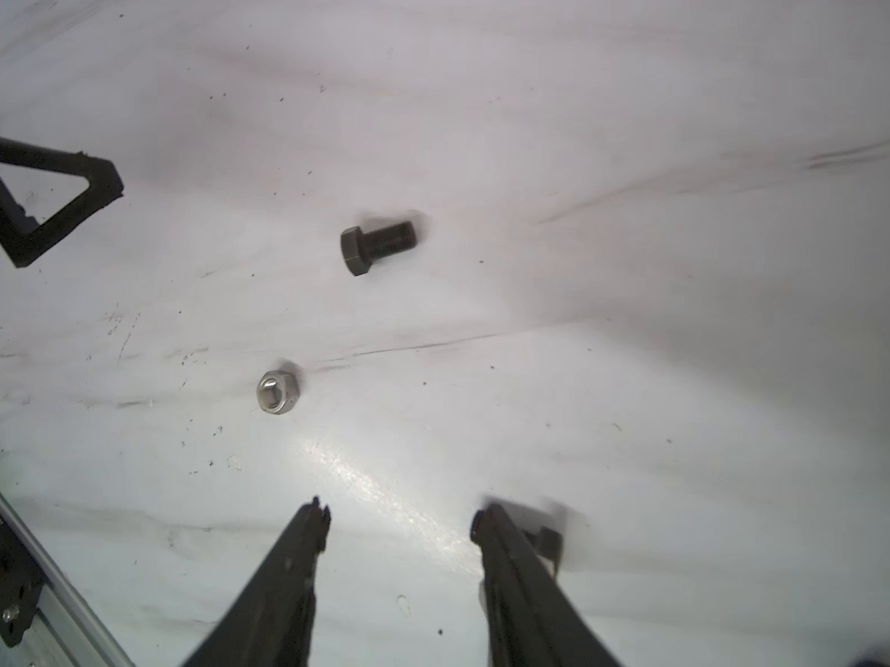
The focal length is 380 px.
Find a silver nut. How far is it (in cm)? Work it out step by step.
Pixel: (277, 389)
Endpoints: (256, 392), (298, 392)
Size in the image = 298 - 256 = 42 px
Real size ≈ 2.7 cm
Distance = focal length × real size / size in the image = 380 × 2.7 / 42 = 24.4 cm
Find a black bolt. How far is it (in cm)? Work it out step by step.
Pixel: (371, 246)
Endpoints: (343, 255), (414, 232)
Size in the image = √((414 - 343)² + (255 - 232)²) = 75 px
Real size ≈ 4.0 cm
Distance = focal length × real size / size in the image = 380 × 4.0 / 75 = 20.3 cm
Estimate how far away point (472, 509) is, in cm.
19.8
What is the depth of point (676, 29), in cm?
17.4
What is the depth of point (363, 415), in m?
0.226
